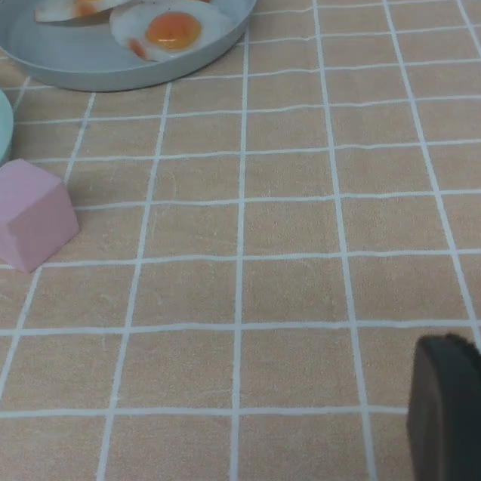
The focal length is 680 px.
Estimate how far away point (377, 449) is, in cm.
24.6
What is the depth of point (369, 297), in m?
0.295
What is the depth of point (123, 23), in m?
0.470
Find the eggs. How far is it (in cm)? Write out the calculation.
Pixel: (171, 30)
Edges: (115, 41), (214, 6)
Apparent size = sqrt((214 - 115)**2 + (41 - 6)**2) = 105 px
Physical size ~ 7.3 cm
Distance = focal length * physical size / apparent size = 680 * 7.3 / 105 = 47.3 cm
